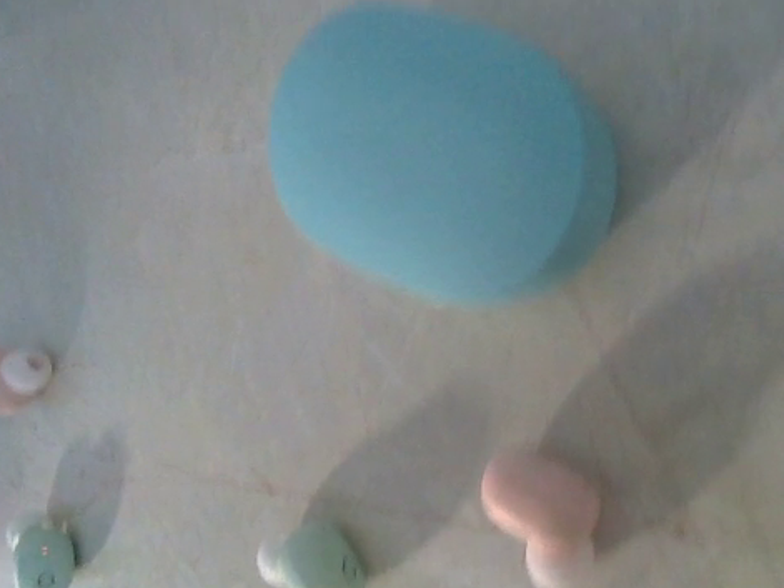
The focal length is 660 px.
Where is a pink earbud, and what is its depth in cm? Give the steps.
Pixel: (536, 500)
Endpoints: (508, 452), (588, 572)
Apparent size = √((588 - 508)² + (572 - 452)²) = 144 px
Real size ≈ 2.7 cm
Depth = focal length × real size / apparent size = 660 × 2.7 / 144 = 12.4 cm
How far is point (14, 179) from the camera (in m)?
0.19
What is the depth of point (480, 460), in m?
0.13
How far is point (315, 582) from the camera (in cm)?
13.7
